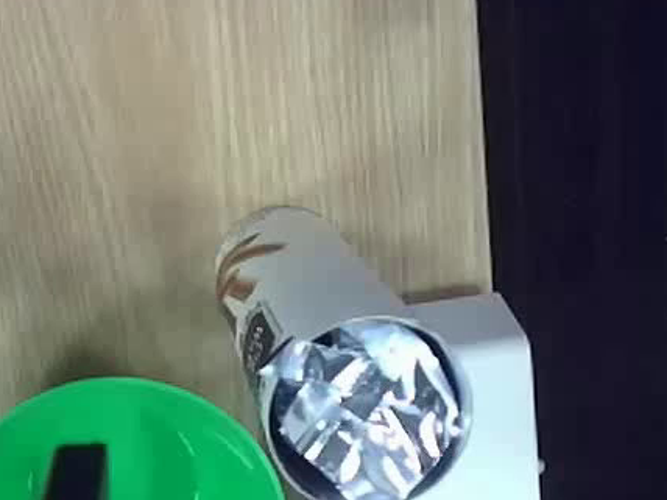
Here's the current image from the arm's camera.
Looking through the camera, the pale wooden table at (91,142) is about 21.0 in away.
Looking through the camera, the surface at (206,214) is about 21.8 in away.
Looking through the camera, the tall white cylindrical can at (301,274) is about 16.3 in away.
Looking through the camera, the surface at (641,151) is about 62.8 in away.
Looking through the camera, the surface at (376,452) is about 15.1 in away.
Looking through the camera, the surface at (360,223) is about 22.4 in away.
